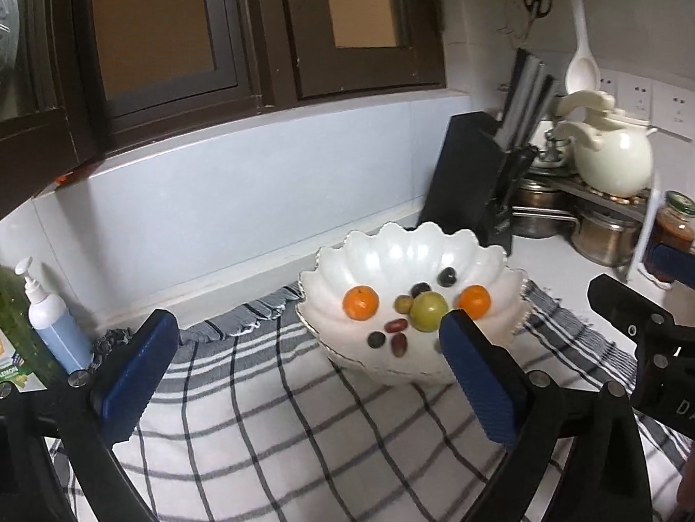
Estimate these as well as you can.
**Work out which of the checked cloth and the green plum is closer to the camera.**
checked cloth

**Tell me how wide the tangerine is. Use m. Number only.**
0.046

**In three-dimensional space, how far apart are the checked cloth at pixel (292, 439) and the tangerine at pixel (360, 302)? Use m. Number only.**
0.184

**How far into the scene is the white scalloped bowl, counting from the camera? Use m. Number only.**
0.369

